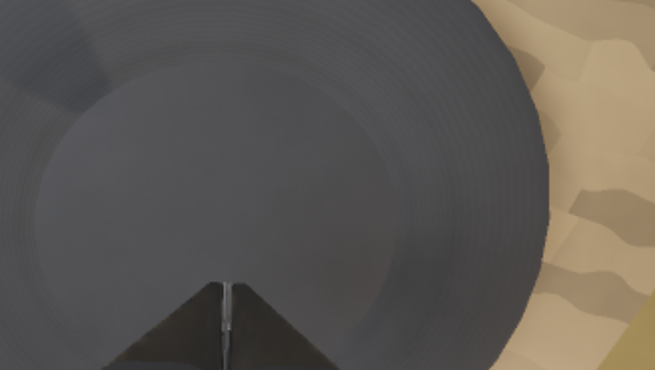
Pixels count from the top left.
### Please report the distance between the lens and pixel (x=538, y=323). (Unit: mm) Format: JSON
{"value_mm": 253}

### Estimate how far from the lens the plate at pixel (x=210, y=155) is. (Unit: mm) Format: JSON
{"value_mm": 183}

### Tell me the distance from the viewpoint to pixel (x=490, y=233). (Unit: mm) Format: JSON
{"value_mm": 212}

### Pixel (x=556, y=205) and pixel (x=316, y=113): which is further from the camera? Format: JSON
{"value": "pixel (x=556, y=205)"}

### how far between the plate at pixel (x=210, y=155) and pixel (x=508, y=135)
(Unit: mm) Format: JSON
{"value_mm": 111}

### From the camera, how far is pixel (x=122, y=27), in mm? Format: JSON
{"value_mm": 152}

